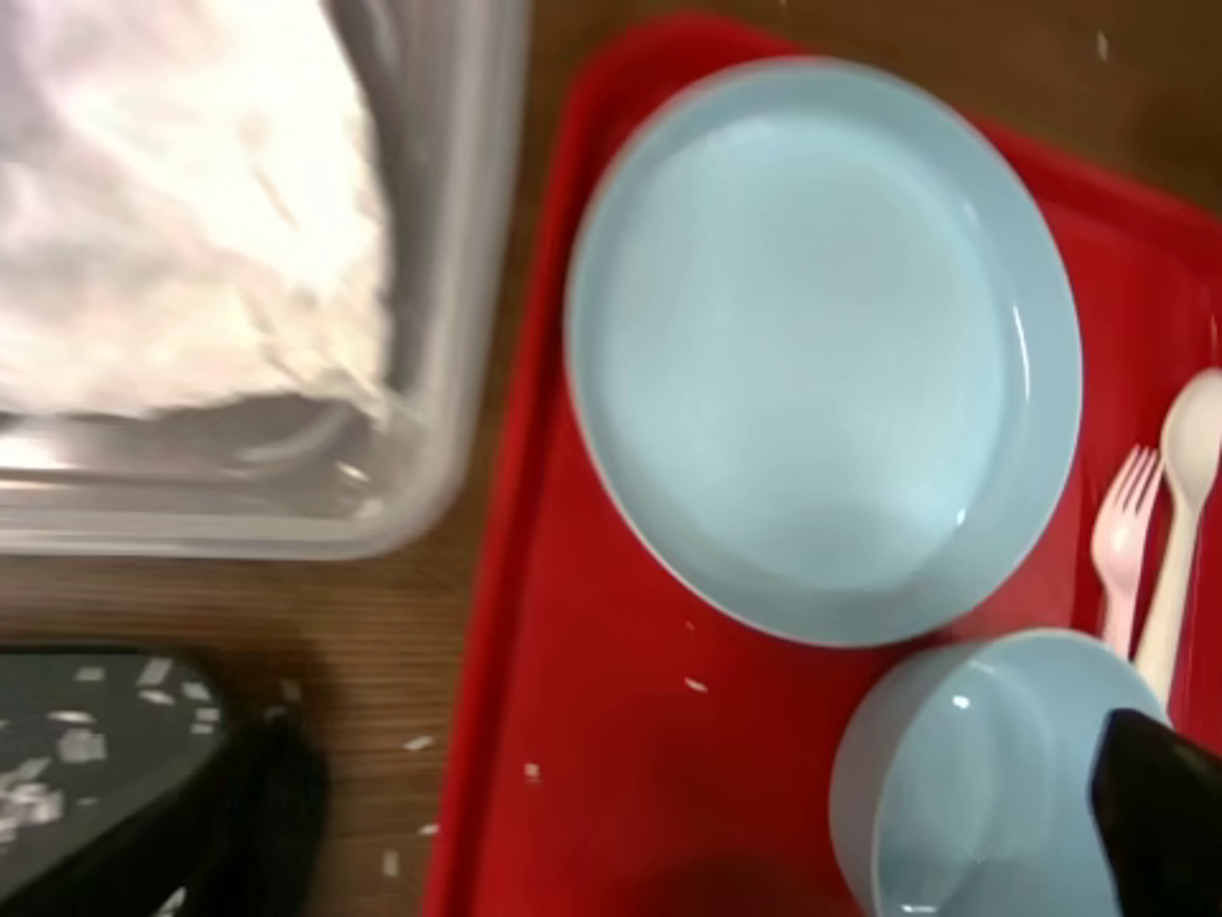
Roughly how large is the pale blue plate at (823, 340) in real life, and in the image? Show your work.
Actual span ~ 18.6 cm
Opposite edges: (823, 62), (823, 643)
Span in pixels = 643 - 62 = 581 px
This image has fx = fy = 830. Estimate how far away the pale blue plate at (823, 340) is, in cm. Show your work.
Distance from the camera = focal length * actual span / span in pixels = 830 * 18.6 / 581 = 26.6 cm
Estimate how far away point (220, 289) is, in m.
0.196
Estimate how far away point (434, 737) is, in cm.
23.1
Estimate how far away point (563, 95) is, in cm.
25.0
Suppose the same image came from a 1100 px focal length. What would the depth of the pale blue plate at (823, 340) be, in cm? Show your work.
Distance from the camera = focal length * actual span / span in pixels = 1100 * 18.6 / 581 = 35.2 cm
